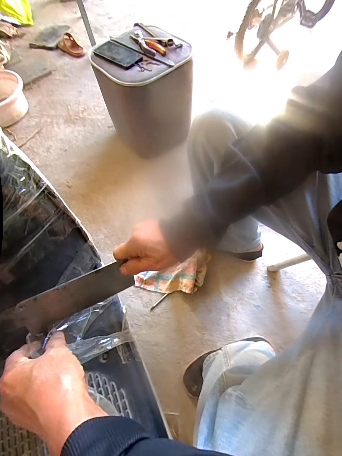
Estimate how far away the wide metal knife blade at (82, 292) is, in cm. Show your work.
Endpoints: (25, 328), (132, 275)
Physical size ≈ 16.8 cm
Size in the image = √((132 - 25)² + (328 - 275)²) = 119 px
Focal length ≈ 210 px
Distance from the camera = focal length · physical size / size in the image = 210 · 16.8 / 119 = 29.6 cm
